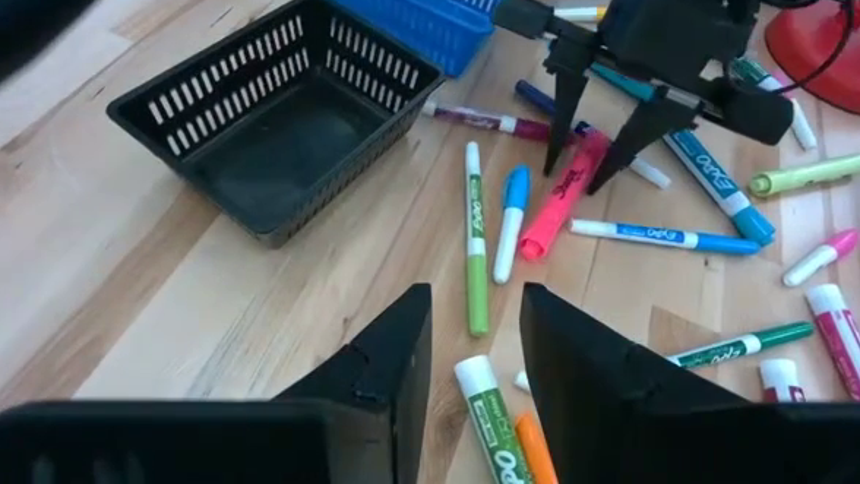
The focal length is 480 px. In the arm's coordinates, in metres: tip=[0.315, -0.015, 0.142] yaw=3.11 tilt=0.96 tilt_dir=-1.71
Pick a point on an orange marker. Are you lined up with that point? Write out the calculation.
Orange marker: at (525, 426)
Spot straight below the gripper: (412, 438)
Gap right in the image ≈ 0.056 m
Gap up in the image ≈ 0.006 m
Image right, in the arm's axes = (cos(yaw), sin(yaw)) = (cos(3.11), sin(3.11)) = (-1.000, 0.032)
Image up, in the arm's axes = (-sin(yaw), cos(yaw)) = (-0.032, -1.000)
Move = gap right × image right + gap up × image up = 0.056 × (-1.000, 0.032) + 0.006 × (-0.032, -1.000) = (-0.056, -0.004) m
New position = tip + move = (0.315, -0.015) + (-0.056, -0.004) = (0.259, -0.019) m
Length of the move = √((-0.056)² + (-0.004)²) = 0.056 m
Lined up (within 0.02 m)? 0.056 ≥ 0.02, so no
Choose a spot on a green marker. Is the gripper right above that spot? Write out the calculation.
Green marker: at (743, 345)
Spot straight below the gripper: (412, 438)
Gap right in the image ≈ 0.197 m
Gap up in the image ≈ 0.055 m
Image right, in the arm's axes = (cos(yaw), sin(yaw)) = (cos(3.11), sin(3.11)) = (-1.000, 0.032)
Image up, in the arm's axes = (-sin(yaw), cos(yaw)) = (-0.032, -1.000)
Move = gap right × image right + gap up × image up = 0.197 × (-1.000, 0.032) + 0.055 × (-0.032, -1.000) = (-0.199, -0.049) m
New position = tip + move = (0.315, -0.015) + (-0.199, -0.049) = (0.116, -0.064) m
Length of the move = √((-0.199)² + (-0.049)²) = 0.205 m
Lined up (within 0.02 m)? 0.205 ≥ 0.02, so no
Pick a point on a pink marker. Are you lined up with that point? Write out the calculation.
Pink marker: at (840, 243)
Spot straight below the gripper: (412, 438)
Gap right in the image ≈ 0.304 m
Gap up in the image ≈ 0.137 m
Image right, in the arm's axes = (cos(yaw), sin(yaw)) = (cos(3.11), sin(3.11)) = (-1.000, 0.032)
Image up, in the arm's axes = (-sin(yaw), cos(yaw)) = (-0.032, -1.000)
Move = gap right × image right + gap up × image up = 0.304 × (-1.000, 0.032) + 0.137 × (-0.032, -1.000) = (-0.308, -0.127) m
New position = tip + move = (0.315, -0.015) + (-0.308, -0.127) = (0.007, -0.142) m
Length of the move = √((-0.308)² + (-0.127)²) = 0.333 m
Lined up (within 0.02 m)? 0.333 ≥ 0.02, so no
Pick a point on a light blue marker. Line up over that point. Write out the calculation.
Light blue marker: at (701, 242)
Spot straight below the gripper: (412, 438)
Gap right in the image ≈ 0.190 m
Gap up in the image ≈ 0.126 m
Image right, in the arm's axes = (cos(yaw), sin(yaw)) = (cos(3.11), sin(3.11)) = (-1.000, 0.032)
Image up, in the arm's axes = (-sin(yaw), cos(yaw)) = (-0.032, -1.000)
Move = gap right × image right + gap up × image up = 0.190 × (-1.000, 0.032) + 0.126 × (-0.032, -1.000) = (-0.194, -0.120) m
New position = tip + move = (0.315, -0.015) + (-0.194, -0.120) = (0.121, -0.135) m
Length of the move = √((-0.194)² + (-0.120)²) = 0.228 m
Lined up before moving (within 0.02 m)? 0.228 ≥ 0.02, so no
